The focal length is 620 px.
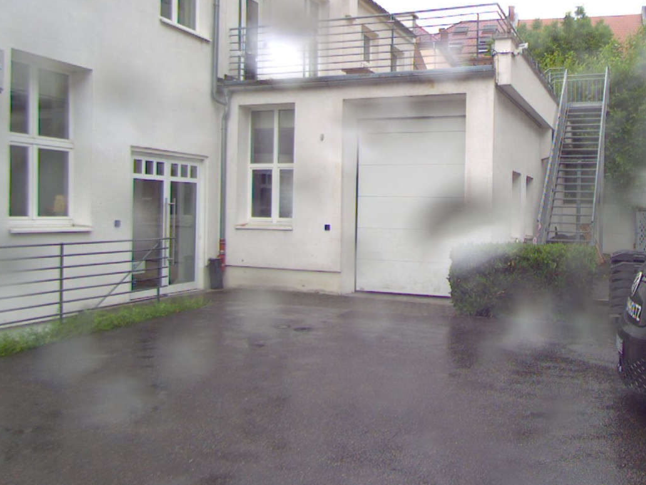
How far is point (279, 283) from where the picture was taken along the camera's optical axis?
12632 millimetres

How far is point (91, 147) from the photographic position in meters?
10.4

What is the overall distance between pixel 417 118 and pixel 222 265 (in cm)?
495

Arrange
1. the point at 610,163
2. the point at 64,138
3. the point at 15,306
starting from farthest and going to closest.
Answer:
the point at 610,163 > the point at 64,138 > the point at 15,306

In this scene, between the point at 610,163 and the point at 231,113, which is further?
the point at 610,163

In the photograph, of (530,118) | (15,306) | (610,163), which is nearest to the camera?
(15,306)

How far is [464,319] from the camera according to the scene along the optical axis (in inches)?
342

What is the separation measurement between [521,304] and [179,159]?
23.7 feet

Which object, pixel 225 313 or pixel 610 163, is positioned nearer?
pixel 225 313

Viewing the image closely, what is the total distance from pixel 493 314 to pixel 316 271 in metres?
4.40

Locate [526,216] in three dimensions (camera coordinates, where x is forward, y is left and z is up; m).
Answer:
(14.62, -5.01, 0.60)

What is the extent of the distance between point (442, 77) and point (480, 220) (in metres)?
2.57

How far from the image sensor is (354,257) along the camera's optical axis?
12.6 metres

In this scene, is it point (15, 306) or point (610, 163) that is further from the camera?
point (610, 163)

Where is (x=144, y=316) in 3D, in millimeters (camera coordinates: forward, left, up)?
(8639, 2305, -919)

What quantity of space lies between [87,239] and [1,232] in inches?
54.9

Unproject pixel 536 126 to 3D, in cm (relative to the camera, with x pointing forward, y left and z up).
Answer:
(1530, -554, 289)

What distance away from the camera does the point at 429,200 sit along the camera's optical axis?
38.6 feet

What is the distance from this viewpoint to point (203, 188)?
42.5 ft

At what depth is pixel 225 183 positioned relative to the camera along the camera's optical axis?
42.9 feet

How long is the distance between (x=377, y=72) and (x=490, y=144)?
242cm

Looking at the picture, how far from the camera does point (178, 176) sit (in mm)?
12398

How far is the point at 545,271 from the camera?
825cm
